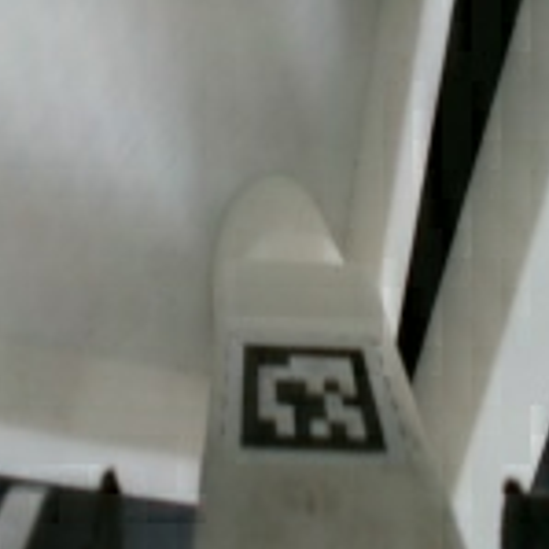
Prompt: Checking: how far is the tabletop near (75, 149) from my camera right now?
Response: 14.1 centimeters

Prompt: Tell me how far it is between the point at (355, 134) and the tabletop near (75, 149).
Response: 7.1 centimeters

Prompt: How far is the point at (491, 123) from the point at (101, 292)?
Response: 10.7 centimeters

Prompt: depth from camera for the point at (31, 79)
Response: 13.6 centimeters

Prompt: Along the viewing direction, how far away is the point at (292, 119)?
Response: 14.9 centimeters

Prompt: The point at (499, 436) and the point at (31, 79): distance?
Response: 12.4 centimeters

Prompt: Between the point at (355, 134) and the point at (31, 473), which is at greater depth?
Response: the point at (355, 134)

Prompt: i need the depth for the point at (491, 123)
Response: 15.8 centimeters

